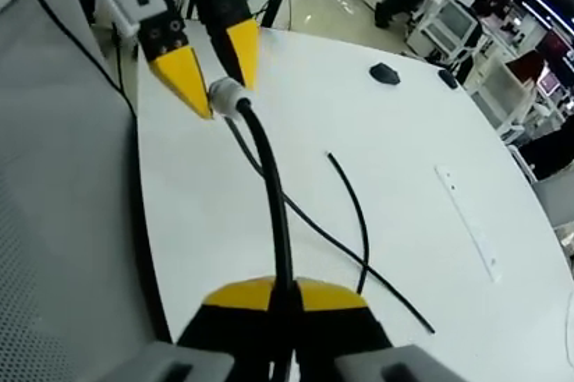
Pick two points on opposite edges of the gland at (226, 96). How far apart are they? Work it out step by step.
Actual span ~ 2.2 cm
Endpoints: (213, 111), (240, 83)
Apparent span = sqrt((240 - 213)**2 + (111 - 83)**2) = 39 px
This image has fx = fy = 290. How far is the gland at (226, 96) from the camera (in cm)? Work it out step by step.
Distance from the camera = focal length * actual span / apparent span = 290 * 2.2 / 39 = 16.4 cm
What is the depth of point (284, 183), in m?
0.414
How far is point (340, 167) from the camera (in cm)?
47.5
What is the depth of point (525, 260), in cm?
53.5
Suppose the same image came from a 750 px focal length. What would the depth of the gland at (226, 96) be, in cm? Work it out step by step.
Distance from the camera = focal length * actual span / apparent span = 750 * 2.2 / 39 = 42.3 cm
